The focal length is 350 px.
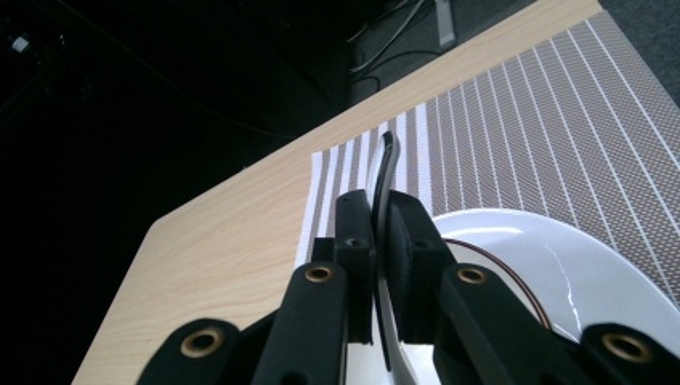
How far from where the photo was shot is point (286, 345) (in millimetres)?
52

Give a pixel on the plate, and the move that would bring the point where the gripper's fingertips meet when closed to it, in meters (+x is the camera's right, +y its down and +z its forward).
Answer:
(562,265), offset (0.108, 0.032, 0.070)

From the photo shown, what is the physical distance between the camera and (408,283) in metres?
0.07

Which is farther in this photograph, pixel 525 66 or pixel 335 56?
pixel 335 56

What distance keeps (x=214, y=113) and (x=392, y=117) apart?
1332 mm

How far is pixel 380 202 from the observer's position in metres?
0.10

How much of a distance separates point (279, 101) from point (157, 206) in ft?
2.23

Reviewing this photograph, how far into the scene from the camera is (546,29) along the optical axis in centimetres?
29.5

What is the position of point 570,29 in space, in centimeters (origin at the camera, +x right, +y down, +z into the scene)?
(18.5, -13.1, 27.8)

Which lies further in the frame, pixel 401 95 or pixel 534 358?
pixel 401 95

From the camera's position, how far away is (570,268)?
0.18 metres

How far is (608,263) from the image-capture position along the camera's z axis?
164mm

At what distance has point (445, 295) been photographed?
0.224 ft

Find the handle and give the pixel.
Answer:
(384,172)

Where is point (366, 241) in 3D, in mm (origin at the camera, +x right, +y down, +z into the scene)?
(6, 11, 80)

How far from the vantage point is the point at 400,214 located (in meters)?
0.09

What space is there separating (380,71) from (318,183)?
61.83 inches

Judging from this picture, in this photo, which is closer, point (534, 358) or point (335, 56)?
point (534, 358)

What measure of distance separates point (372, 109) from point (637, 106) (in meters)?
0.24
